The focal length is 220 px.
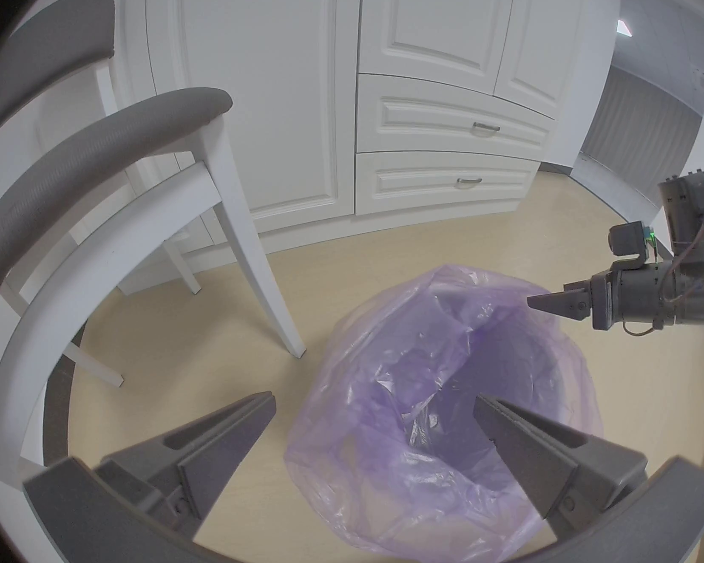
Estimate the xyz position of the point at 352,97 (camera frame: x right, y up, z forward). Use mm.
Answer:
(-7, 393, 390)

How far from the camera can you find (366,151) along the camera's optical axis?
49.4 centimetres

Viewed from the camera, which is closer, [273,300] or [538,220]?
[273,300]

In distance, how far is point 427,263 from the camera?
61.6cm

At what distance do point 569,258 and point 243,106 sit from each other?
1151 millimetres

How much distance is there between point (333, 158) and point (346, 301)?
345mm

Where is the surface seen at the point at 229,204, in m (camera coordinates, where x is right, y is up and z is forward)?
(-0.114, 0.071, 0.186)

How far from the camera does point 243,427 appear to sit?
0.222ft

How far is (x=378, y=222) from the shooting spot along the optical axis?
2.273 feet

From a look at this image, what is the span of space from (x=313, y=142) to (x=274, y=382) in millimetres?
517

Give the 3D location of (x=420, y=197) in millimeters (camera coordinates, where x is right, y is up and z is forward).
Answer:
(210, 264, 643)

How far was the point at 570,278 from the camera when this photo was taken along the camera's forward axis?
572 mm

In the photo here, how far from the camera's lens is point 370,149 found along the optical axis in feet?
1.616

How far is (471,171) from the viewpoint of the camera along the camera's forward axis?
0.612 metres

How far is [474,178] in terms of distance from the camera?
2.088 ft

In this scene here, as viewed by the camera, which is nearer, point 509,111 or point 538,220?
point 509,111

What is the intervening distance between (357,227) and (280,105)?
15.72 inches

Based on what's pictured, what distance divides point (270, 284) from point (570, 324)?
0.769 meters

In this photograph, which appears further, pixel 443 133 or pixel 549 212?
pixel 549 212

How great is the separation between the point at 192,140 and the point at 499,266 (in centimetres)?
75.8

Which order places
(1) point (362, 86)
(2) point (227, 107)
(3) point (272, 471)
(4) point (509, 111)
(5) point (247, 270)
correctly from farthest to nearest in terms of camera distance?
(4) point (509, 111), (1) point (362, 86), (3) point (272, 471), (5) point (247, 270), (2) point (227, 107)

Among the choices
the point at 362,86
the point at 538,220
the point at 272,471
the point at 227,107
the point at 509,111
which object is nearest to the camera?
the point at 227,107

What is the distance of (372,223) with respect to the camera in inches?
26.99
